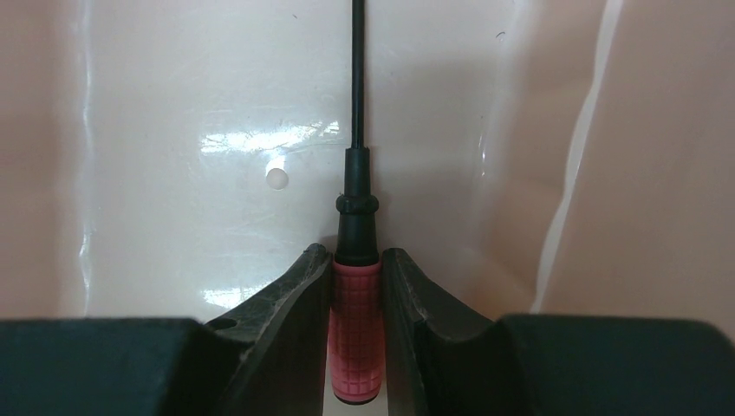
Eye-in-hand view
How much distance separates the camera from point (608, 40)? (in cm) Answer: 12.8
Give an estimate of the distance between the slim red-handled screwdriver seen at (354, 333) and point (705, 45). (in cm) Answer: 15.7
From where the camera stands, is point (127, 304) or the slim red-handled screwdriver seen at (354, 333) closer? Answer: slim red-handled screwdriver seen at (354, 333)
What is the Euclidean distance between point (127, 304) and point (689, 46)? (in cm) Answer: 23.1
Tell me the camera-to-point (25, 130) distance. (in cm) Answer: 12.0
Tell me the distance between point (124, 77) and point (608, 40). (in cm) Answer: 17.2
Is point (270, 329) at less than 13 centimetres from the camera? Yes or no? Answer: yes
